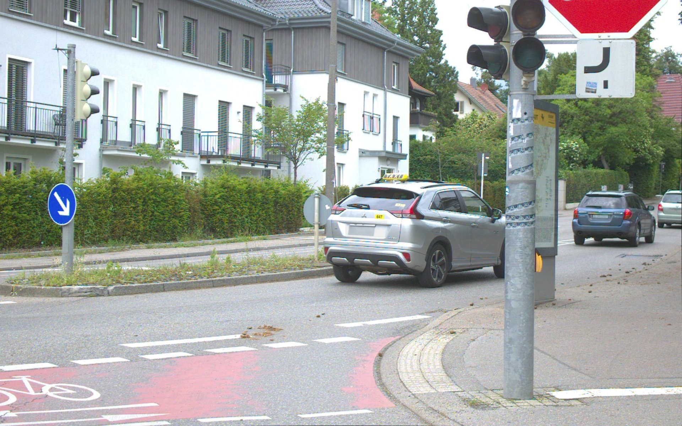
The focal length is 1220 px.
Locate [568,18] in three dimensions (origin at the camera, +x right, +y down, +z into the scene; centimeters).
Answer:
(168, -138, 887)

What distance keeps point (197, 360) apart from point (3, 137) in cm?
2644

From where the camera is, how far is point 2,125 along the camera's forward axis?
3710cm

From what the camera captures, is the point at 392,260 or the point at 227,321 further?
the point at 392,260

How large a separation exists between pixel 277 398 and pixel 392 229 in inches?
352

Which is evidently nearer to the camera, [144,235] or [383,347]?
[383,347]

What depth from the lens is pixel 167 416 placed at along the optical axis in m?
8.32

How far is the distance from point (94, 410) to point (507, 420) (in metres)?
2.89

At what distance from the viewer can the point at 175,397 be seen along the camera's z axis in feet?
29.7

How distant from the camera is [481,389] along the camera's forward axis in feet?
31.6

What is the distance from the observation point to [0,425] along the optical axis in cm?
786

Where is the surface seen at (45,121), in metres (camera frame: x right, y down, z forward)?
(-9.42, -2.78, 39.15)

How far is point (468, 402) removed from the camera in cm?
902

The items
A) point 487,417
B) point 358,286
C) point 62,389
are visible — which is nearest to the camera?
point 487,417

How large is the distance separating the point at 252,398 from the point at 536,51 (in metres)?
3.34

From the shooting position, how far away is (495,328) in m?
13.3

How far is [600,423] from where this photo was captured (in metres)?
8.08

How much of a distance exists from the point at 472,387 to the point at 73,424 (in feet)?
10.6

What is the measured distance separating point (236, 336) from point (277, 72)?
159 feet

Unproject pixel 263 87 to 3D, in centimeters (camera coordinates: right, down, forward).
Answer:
(-329, -527, 5300)

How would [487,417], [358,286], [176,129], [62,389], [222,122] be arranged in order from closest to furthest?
[487,417] < [62,389] < [358,286] < [176,129] < [222,122]

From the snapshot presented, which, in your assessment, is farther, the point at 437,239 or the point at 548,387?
the point at 437,239

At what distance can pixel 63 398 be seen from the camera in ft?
29.1
